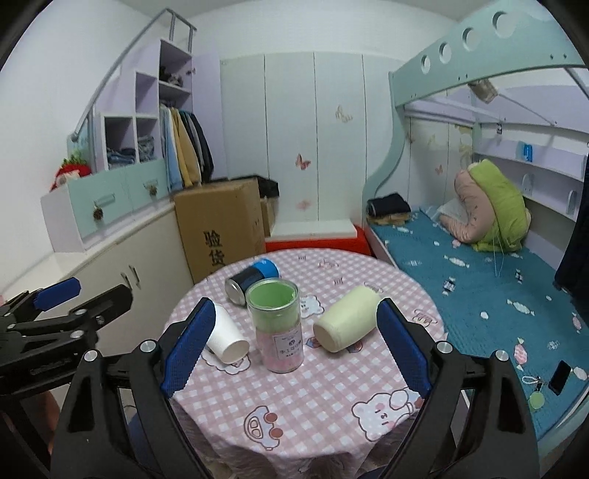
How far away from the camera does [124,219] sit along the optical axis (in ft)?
2.91

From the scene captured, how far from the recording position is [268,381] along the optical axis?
285 mm

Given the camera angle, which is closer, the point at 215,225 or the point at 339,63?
the point at 215,225

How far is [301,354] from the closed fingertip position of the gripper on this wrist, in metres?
0.22

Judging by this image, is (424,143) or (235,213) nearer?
(235,213)

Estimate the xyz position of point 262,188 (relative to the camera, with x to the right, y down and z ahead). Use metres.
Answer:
(-0.223, -0.366, 1.589)

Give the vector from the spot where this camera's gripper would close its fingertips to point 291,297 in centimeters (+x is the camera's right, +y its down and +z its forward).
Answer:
(-0.5, 3.7, 15.4)

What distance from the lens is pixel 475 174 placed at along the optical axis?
1156mm

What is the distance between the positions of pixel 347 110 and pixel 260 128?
2.306 ft

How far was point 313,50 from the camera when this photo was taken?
135.1 centimetres

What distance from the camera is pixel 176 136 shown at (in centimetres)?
119.7

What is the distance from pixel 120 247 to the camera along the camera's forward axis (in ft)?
2.47

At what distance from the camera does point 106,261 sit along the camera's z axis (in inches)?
26.21

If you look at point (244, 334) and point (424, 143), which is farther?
point (424, 143)

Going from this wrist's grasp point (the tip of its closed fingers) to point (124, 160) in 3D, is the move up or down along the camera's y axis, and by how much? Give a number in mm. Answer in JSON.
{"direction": "up", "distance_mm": 437}

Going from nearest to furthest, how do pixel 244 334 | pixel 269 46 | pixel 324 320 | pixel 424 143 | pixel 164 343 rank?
pixel 164 343 < pixel 324 320 < pixel 244 334 < pixel 269 46 < pixel 424 143

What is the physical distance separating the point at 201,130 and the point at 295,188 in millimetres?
888

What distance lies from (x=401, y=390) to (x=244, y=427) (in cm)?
21.7

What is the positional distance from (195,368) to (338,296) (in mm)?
317

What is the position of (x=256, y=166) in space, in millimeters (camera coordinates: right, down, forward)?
(-298, -589, 1747)

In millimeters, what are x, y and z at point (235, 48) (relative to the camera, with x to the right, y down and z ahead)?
(-485, -1599, 1347)

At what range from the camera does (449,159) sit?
159.4 centimetres

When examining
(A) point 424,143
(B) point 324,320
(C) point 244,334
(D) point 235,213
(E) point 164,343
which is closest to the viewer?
(E) point 164,343

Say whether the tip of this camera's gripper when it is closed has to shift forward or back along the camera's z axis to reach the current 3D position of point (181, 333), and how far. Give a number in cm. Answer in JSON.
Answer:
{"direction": "back", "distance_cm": 4.5}

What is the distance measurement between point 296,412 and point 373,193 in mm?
1772

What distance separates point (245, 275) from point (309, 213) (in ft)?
4.84

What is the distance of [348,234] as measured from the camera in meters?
1.60
